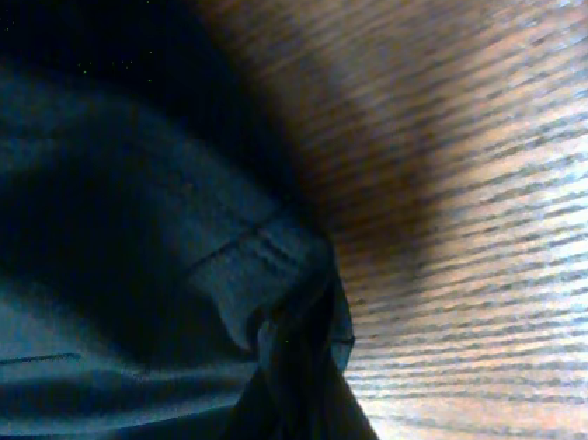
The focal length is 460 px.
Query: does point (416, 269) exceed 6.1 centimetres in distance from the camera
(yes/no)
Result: Yes.
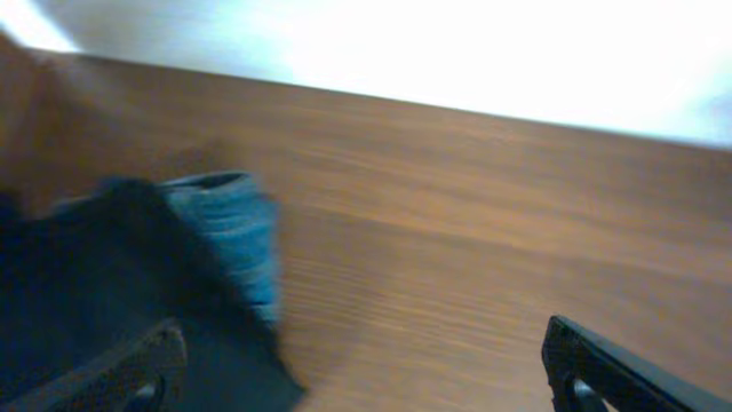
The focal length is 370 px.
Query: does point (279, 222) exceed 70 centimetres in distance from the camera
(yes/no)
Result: No.
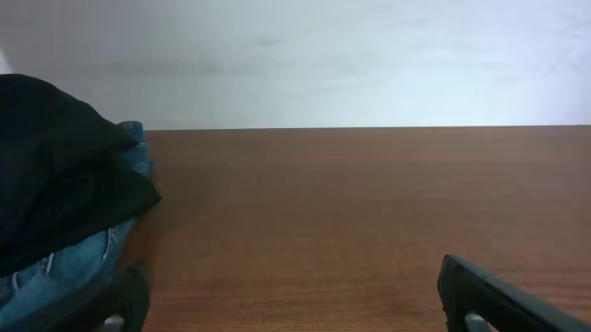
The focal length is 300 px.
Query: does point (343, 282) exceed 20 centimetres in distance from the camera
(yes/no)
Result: Yes.
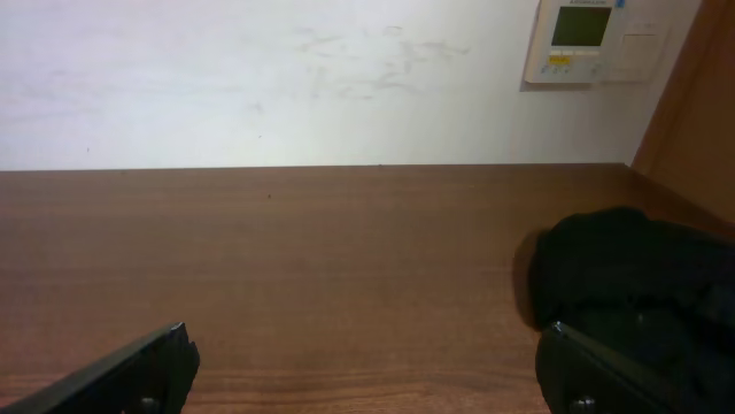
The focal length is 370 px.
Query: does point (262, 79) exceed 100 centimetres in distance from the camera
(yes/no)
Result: No.
